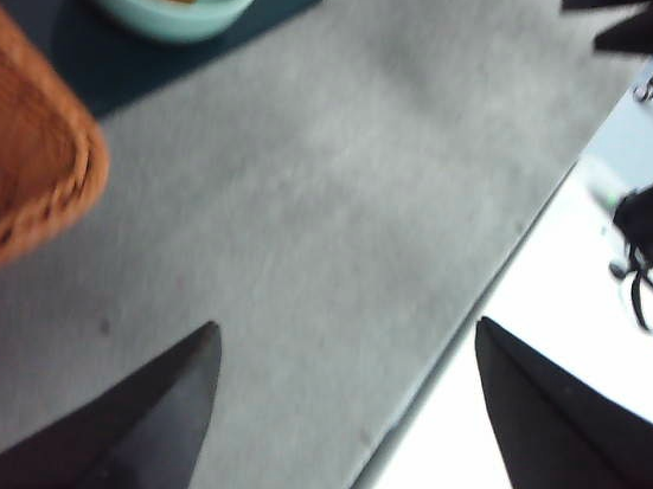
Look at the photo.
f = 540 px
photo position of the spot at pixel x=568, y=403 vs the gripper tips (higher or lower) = lower
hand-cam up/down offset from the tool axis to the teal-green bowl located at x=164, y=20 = 6.2 centimetres up
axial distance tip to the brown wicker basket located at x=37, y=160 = 15.0 centimetres
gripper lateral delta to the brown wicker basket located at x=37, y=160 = 15.4 centimetres left
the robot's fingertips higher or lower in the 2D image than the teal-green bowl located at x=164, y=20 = lower
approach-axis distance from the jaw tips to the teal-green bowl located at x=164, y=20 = 23.8 centimetres
